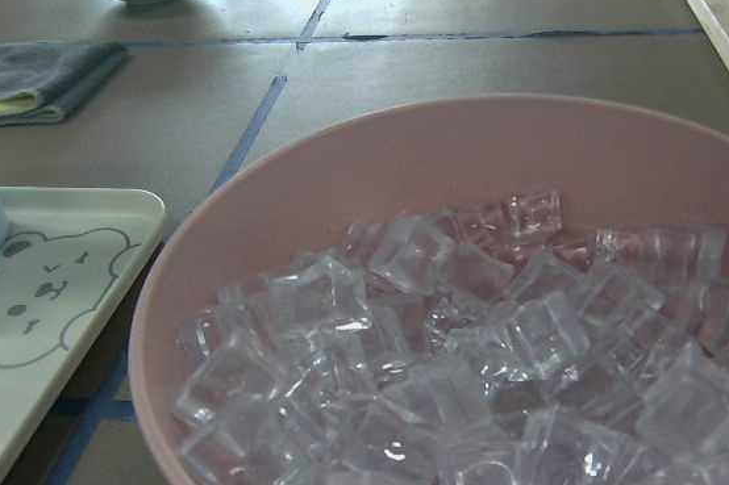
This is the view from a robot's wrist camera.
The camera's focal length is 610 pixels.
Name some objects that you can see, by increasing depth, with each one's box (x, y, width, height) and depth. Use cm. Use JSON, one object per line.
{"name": "clear ice cube", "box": [503, 248, 80, 57], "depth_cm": 22.7}
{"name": "clear ice cube", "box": [438, 241, 77, 71], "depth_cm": 23.6}
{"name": "clear ice cube", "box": [368, 217, 87, 77], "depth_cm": 23.7}
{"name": "clear ice cube", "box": [504, 189, 59, 52], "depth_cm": 24.9}

